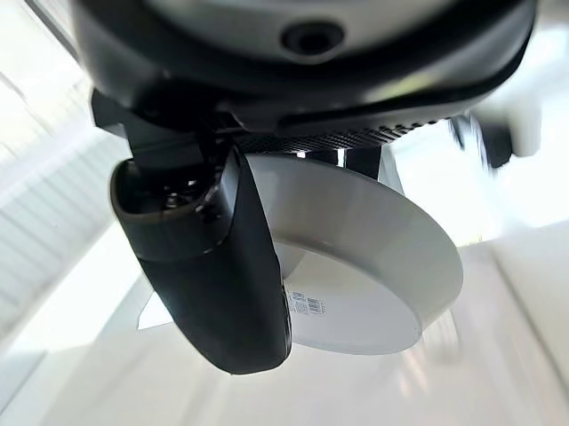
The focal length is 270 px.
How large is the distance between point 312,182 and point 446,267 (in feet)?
0.259

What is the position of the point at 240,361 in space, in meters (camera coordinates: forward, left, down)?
(0.085, 0.014, 0.044)

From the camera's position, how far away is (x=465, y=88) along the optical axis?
0.048 m

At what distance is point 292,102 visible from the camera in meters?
0.049

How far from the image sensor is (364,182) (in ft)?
0.369

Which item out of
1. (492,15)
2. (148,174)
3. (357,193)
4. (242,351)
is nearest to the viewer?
(492,15)

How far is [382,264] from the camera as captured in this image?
0.115 meters

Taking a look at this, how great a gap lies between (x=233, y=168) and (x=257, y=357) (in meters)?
0.061

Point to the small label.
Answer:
[307, 304]

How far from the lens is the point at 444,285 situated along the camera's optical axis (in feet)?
0.432

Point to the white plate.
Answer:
(373, 265)

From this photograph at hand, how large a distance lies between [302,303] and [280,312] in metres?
0.073

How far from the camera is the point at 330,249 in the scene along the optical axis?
0.112 m

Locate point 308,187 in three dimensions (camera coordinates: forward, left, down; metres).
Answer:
(0.114, -0.011, -0.016)

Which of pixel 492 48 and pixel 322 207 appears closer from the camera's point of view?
pixel 492 48

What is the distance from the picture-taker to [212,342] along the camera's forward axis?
7.8cm

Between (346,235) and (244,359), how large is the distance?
0.061 meters

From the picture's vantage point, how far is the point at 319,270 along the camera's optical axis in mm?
121

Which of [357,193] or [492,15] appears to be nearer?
[492,15]
